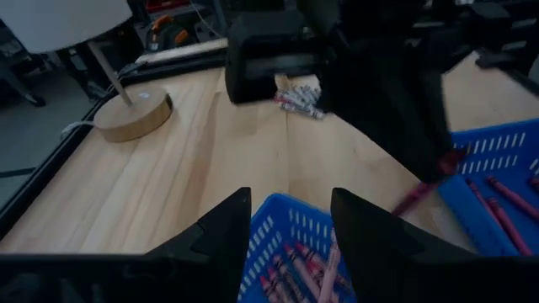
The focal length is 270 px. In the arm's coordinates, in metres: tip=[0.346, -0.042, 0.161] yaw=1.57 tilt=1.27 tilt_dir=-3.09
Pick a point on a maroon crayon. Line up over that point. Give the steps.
Maroon crayon: at (280, 264)
Spot straight below the gripper: below the picture
Offset right in the picture ~ -0.030 m
Offset up in the picture ~ 0.061 m
Picture right, in the arm's axes = (cos(yaw), sin(yaw)) = (cos(1.57), sin(1.57)) = (0.001, 1.000)
Picture up, in the arm's axes = (-sin(yaw), cos(yaw)) = (-1.000, 0.001)
Move = offset right * picture right + offset up * picture up = -0.030 * (0.001, 1.000) + 0.061 * (-1.000, 0.001) = (-0.061, -0.030) m
Goal = tip + move = (0.346, -0.042) + (-0.061, -0.030) = (0.285, -0.072) m
Distance to move = sqrt((-0.061)**2 + (-0.030)**2) = 0.068 m
Lined up before the move (within 0.02 m)? 0.068 >= 0.02, so no
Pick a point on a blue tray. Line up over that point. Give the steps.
Blue tray: at (502, 156)
Spot straight below the gripper: below the picture
Offset right in the picture ~ 0.205 m
Offset up in the picture ~ 0.139 m
Picture right, in the arm's axes = (cos(yaw), sin(yaw)) = (cos(1.57), sin(1.57)) = (0.001, 1.000)
Picture up, in the arm's axes = (-sin(yaw), cos(yaw)) = (-1.000, 0.001)
Move = offset right * picture right + offset up * picture up = 0.205 * (0.001, 1.000) + 0.139 * (-1.000, 0.001) = (-0.139, 0.205) m
Goal = tip + move = (0.346, -0.042) + (-0.139, 0.205) = (0.207, 0.163) m
Distance to move = sqrt((-0.139)**2 + 0.205**2) = 0.248 m
Lined up before the move (within 0.02 m)? 0.248 >= 0.02, so no
